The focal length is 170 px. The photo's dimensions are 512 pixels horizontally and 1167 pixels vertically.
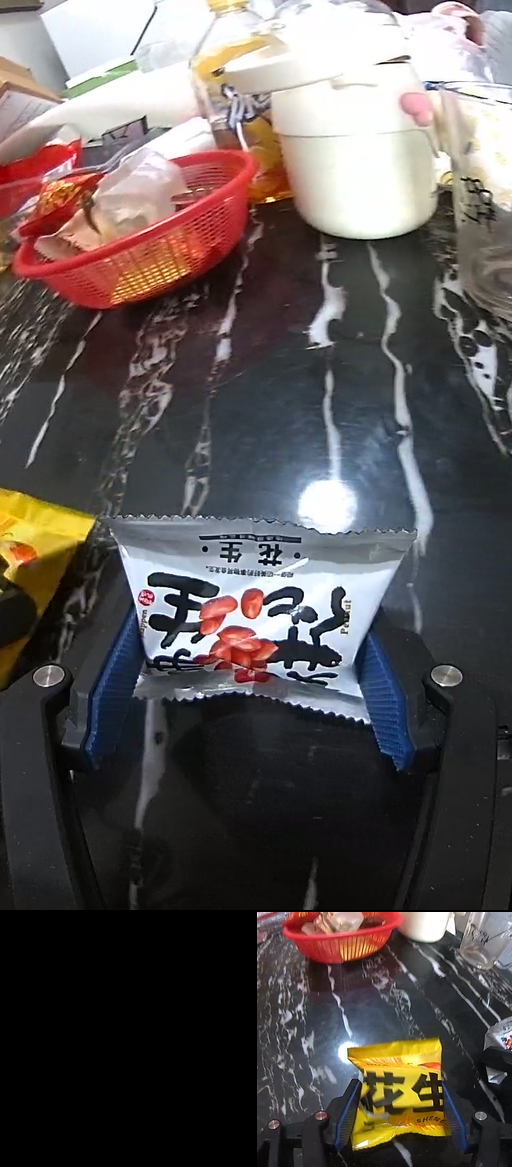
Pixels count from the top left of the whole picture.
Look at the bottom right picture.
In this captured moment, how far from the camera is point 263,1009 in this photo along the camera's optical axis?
0.537 ft

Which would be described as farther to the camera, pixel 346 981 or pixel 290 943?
pixel 290 943

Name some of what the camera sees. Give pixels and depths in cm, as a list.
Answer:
- black white-veined marble table (296, 1024): 15.6 cm
- yellow peanut packet (399, 1087): 9.6 cm

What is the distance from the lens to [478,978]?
0.752ft

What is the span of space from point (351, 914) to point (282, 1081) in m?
0.225

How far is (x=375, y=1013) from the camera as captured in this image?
17.0cm

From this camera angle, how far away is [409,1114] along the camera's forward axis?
92 mm

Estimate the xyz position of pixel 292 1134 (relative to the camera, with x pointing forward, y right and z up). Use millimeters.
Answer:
(64, -46, -46)

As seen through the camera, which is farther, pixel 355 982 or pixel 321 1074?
pixel 355 982

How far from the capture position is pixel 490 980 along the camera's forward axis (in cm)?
23.1

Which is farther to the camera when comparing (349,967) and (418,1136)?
(349,967)

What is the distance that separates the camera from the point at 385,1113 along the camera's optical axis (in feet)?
0.298

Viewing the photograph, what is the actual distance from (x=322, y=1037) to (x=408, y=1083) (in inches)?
3.71

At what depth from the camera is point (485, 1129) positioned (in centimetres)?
5.7

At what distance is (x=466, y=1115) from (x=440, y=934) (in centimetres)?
30.6

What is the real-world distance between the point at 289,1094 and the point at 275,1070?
2.8cm

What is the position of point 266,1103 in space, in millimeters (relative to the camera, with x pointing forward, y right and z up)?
(112, -104, -55)

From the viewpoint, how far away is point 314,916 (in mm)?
170
